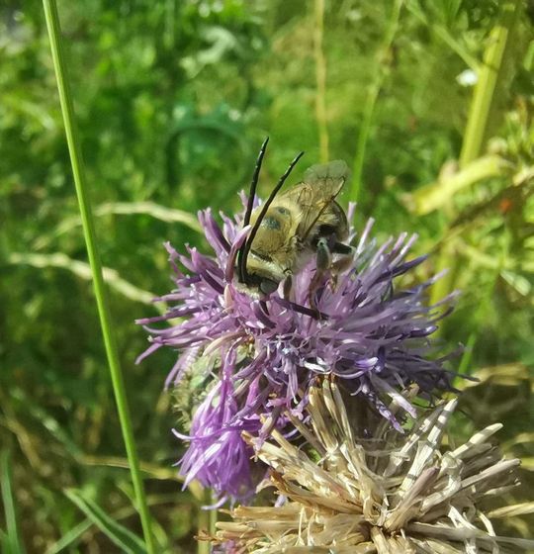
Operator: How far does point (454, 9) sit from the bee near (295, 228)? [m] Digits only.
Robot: 0.037
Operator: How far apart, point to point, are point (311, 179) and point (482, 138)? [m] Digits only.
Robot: 0.043
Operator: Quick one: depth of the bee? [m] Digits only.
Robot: 0.094
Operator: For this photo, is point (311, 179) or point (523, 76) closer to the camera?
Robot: point (311, 179)
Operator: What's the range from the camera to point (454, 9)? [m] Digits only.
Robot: 0.119
